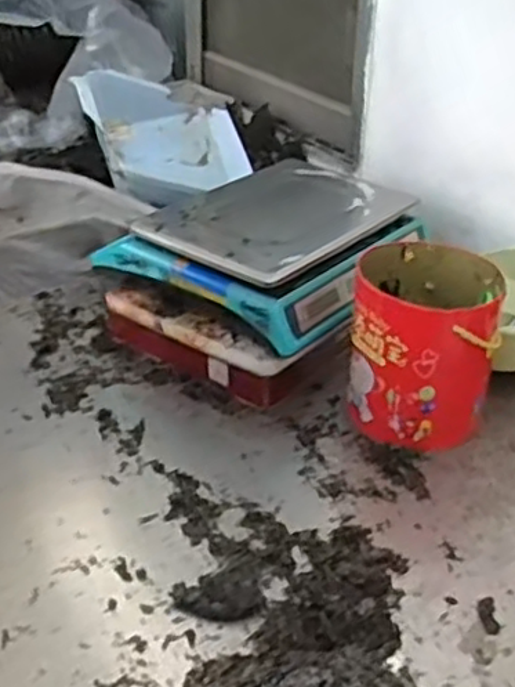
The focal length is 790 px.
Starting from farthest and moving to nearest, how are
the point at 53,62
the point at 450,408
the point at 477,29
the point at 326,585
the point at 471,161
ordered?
the point at 53,62 > the point at 471,161 > the point at 477,29 > the point at 450,408 > the point at 326,585

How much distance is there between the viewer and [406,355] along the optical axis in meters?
0.83

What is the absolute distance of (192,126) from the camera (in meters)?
1.40

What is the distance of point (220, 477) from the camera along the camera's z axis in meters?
0.86

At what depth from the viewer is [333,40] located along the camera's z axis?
1.68 m

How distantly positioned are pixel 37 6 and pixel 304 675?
1445 millimetres

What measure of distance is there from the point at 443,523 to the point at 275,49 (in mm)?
1271

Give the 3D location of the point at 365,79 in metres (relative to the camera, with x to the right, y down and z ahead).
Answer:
(0.183, -0.448, 1.304)

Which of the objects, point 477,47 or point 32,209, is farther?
point 32,209

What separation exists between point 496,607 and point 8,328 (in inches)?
28.07

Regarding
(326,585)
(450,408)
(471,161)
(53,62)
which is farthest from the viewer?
(53,62)

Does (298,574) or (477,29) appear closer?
(298,574)

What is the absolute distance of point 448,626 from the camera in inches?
27.25

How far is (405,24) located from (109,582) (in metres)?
0.90

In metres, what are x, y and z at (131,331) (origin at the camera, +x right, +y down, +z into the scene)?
(-0.163, -0.019, 1.096)

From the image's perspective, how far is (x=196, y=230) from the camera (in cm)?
96.4

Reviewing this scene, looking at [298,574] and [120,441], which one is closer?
[298,574]

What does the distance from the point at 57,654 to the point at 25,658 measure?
2.4 centimetres

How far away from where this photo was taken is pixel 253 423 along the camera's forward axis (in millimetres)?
938

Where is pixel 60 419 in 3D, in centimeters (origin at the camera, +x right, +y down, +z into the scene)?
(-21.5, 8.2, 93.7)

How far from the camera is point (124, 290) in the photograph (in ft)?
3.50

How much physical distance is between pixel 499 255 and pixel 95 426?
0.58 m

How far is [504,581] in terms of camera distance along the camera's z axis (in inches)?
28.73
